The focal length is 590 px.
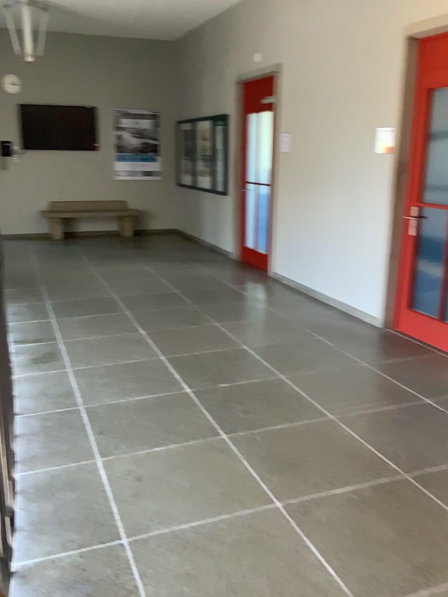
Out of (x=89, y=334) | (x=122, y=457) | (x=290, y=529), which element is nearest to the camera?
(x=290, y=529)

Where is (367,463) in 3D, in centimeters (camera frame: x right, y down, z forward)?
(72, 83, 295)

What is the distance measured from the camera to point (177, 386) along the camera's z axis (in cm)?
389

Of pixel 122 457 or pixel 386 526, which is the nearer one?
pixel 386 526

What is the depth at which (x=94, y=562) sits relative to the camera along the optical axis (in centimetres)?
223

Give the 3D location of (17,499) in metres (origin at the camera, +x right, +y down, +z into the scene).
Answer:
(-0.92, 0.89, 2.61)

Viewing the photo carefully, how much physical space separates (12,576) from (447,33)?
14.2ft

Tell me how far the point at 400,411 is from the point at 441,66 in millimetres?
2570

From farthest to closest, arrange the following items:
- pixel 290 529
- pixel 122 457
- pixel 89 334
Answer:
pixel 89 334, pixel 122 457, pixel 290 529

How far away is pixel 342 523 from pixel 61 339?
298 cm

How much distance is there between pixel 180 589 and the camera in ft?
6.84

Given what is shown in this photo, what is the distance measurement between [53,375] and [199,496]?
1.78 metres

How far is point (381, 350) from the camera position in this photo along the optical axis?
15.1 feet

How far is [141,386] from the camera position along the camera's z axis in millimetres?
3884

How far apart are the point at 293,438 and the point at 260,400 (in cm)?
53

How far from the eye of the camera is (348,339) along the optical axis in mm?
4819

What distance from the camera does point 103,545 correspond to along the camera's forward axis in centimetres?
232

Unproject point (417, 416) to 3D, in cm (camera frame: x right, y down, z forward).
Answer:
(115, 70, 348)

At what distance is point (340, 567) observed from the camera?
2198mm

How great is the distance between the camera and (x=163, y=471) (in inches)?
112

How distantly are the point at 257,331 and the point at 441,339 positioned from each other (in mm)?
1474

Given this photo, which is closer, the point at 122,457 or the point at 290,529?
the point at 290,529
